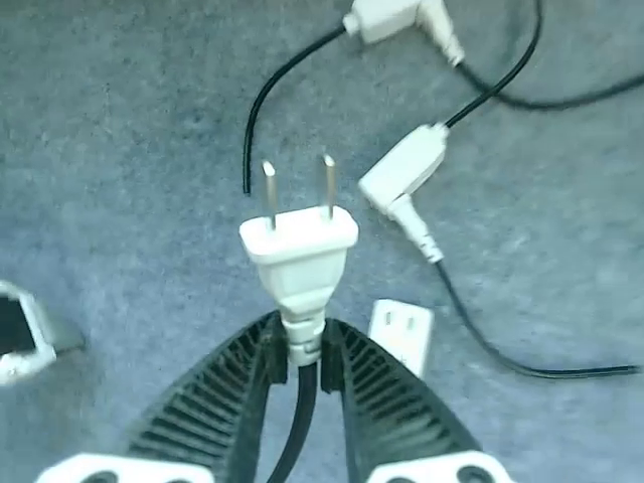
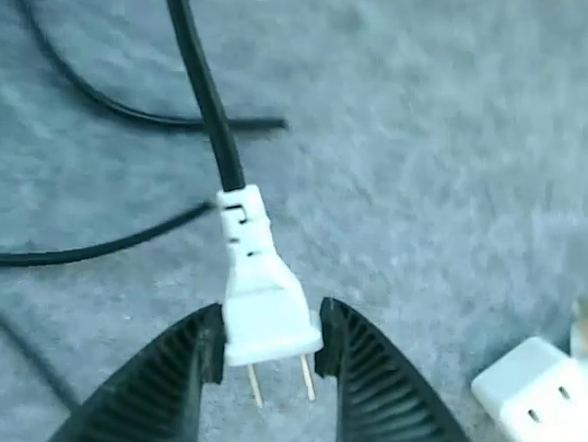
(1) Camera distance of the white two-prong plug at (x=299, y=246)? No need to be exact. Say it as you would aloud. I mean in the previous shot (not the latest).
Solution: Ten centimetres.
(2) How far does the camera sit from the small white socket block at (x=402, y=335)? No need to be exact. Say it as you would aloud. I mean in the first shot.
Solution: Twenty-four centimetres.
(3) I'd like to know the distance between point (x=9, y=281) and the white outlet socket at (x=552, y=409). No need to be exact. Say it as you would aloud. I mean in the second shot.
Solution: Eighteen centimetres.
